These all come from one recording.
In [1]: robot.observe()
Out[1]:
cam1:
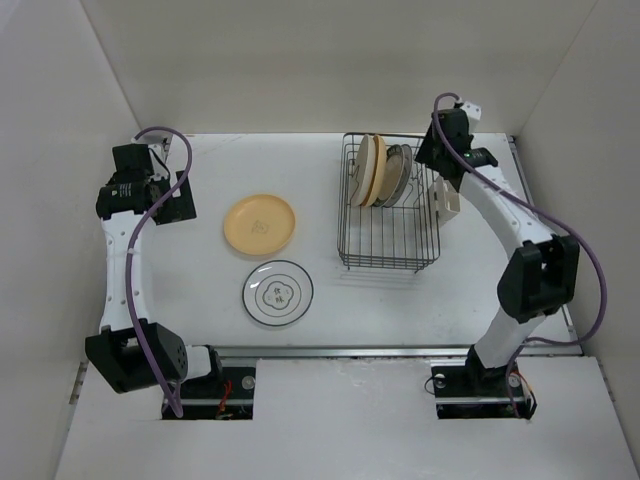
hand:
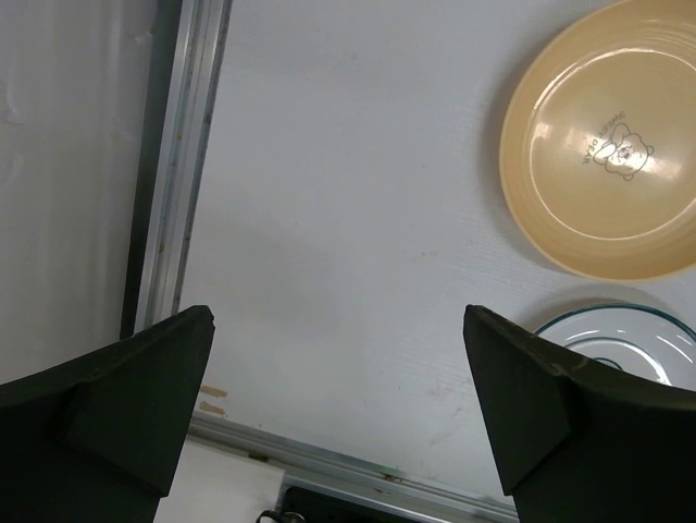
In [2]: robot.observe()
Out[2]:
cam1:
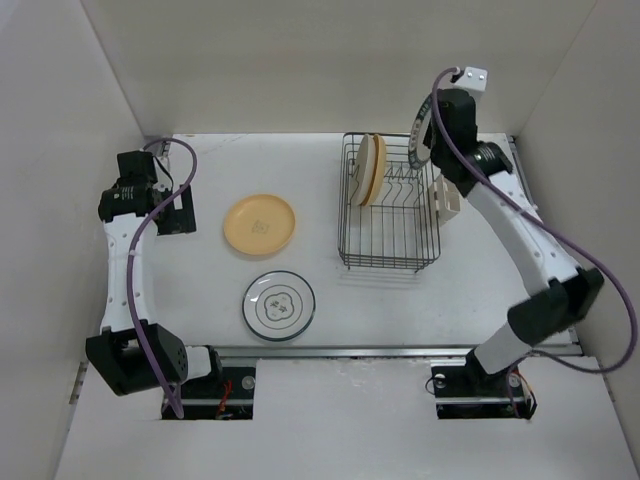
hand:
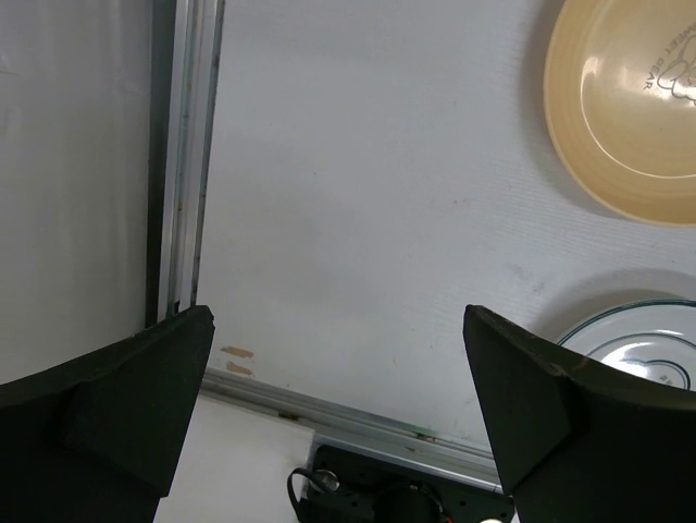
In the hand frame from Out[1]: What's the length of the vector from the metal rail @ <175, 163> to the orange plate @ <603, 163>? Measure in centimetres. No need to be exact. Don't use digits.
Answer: thirty-six centimetres
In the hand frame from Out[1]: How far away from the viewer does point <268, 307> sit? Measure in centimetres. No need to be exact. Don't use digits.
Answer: thirty-eight centimetres
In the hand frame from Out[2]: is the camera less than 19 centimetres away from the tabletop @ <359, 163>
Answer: no
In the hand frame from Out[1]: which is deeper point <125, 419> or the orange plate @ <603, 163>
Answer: the orange plate @ <603, 163>
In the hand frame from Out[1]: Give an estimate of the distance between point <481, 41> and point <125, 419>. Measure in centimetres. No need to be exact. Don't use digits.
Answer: thirty-four centimetres
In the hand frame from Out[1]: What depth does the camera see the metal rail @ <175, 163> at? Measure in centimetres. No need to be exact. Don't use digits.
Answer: thirty-eight centimetres
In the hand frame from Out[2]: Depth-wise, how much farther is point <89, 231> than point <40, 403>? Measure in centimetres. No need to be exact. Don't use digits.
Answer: twenty-eight centimetres
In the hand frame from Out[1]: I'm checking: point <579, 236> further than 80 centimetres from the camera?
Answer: no
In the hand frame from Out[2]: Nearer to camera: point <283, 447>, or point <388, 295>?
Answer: point <388, 295>
